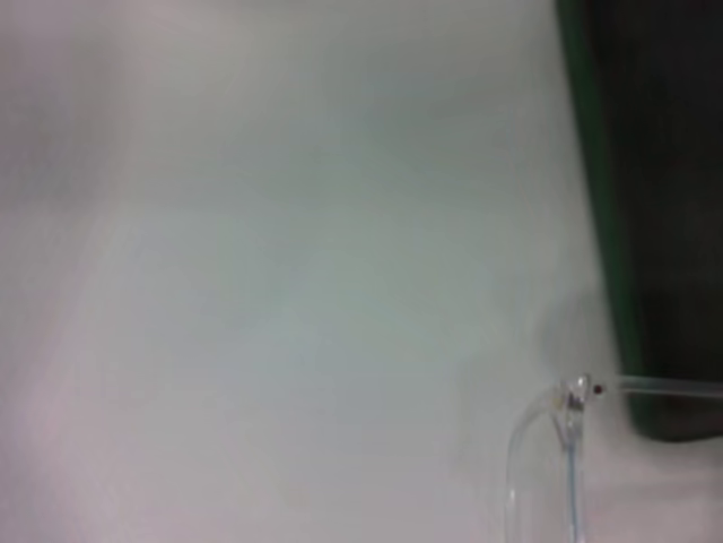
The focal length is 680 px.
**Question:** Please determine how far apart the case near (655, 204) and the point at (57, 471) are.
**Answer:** 212 mm

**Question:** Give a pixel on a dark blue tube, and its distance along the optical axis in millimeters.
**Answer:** The camera can't see the dark blue tube from here.

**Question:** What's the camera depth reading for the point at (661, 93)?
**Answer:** 237 mm

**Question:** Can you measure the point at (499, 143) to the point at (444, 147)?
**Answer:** 20 mm

